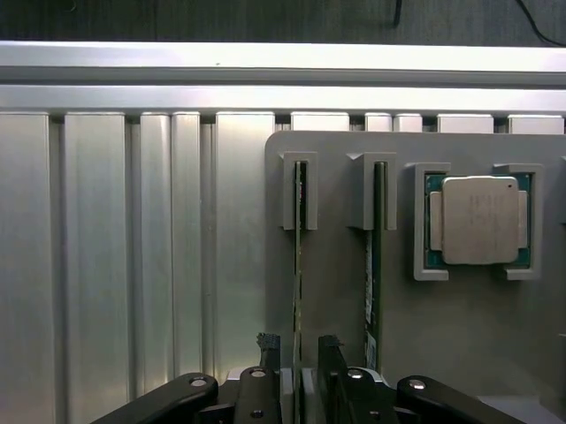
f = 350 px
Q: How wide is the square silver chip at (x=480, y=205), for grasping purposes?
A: 3.8 centimetres
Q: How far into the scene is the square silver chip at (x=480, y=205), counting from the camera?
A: 16.8 centimetres
